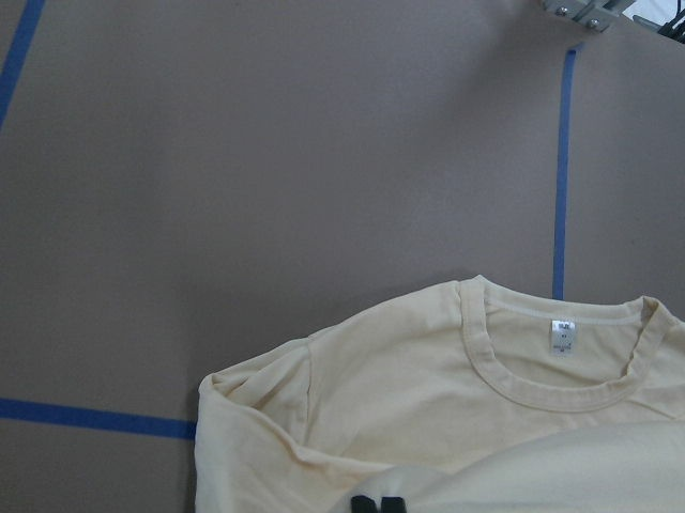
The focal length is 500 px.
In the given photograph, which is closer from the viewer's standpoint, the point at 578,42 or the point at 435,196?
the point at 435,196

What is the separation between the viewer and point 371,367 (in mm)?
326

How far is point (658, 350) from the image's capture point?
397 millimetres

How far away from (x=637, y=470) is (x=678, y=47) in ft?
1.375

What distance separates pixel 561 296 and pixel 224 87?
0.292 m

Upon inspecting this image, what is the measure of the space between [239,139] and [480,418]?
9.79 inches

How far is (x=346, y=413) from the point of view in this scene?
315 mm

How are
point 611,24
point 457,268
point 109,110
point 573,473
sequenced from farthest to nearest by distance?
point 611,24 > point 457,268 > point 109,110 > point 573,473

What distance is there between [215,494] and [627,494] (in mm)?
220

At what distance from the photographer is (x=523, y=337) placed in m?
0.365

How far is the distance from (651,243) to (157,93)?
40.6 cm

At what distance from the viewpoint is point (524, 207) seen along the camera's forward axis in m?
0.390

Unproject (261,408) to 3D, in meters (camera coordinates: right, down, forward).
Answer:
(-0.049, 0.091, 0.302)

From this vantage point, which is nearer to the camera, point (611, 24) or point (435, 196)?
point (435, 196)

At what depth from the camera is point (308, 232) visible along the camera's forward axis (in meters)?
0.335

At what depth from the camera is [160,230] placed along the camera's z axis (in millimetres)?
307

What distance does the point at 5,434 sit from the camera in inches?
10.35

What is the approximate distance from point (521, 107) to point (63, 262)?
354mm

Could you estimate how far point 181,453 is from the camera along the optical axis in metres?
0.287

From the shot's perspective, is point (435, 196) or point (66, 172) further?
point (435, 196)

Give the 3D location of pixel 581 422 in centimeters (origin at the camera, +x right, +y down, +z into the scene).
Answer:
(17.5, 12.0, 36.4)

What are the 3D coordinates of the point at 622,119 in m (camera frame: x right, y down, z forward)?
(0.247, -0.124, 0.439)

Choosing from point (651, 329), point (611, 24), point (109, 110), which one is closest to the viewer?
point (109, 110)
